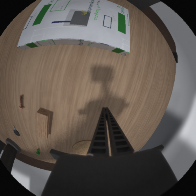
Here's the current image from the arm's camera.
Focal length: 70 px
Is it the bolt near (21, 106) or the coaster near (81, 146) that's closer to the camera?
That's the bolt.
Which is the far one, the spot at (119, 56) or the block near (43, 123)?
The spot at (119, 56), by depth.
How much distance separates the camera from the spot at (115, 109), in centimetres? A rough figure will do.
Around 18 centimetres.
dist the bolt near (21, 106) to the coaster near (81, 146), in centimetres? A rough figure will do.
They're about 20 centimetres apart.
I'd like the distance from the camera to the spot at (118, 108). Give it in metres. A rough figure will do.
The camera is 0.18 metres from the spot at (118, 108).
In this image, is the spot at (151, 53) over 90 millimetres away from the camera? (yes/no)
yes
